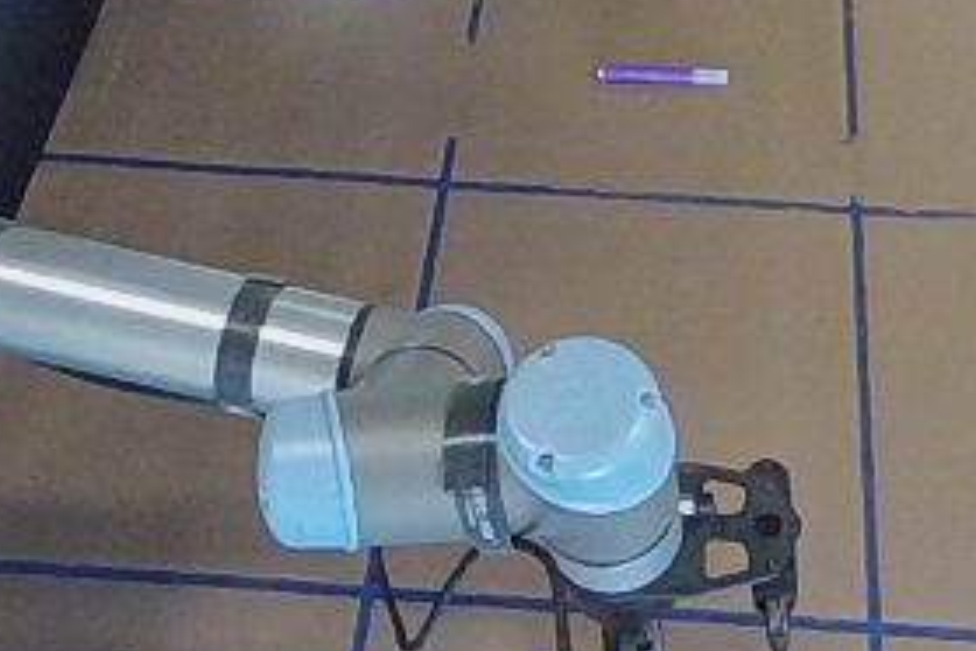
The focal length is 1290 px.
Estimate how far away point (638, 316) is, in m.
1.166
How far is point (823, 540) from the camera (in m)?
1.048
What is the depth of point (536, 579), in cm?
102.7
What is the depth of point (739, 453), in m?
1.090
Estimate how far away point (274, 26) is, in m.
1.376
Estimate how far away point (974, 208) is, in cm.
124.1
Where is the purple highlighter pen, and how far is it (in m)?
(673, 75), 1.329 m
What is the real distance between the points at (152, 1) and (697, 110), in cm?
60.3
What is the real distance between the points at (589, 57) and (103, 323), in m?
0.721
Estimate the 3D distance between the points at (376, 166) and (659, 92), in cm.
29.6
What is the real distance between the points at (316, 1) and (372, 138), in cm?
20.7
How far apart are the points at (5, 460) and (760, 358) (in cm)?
65.1
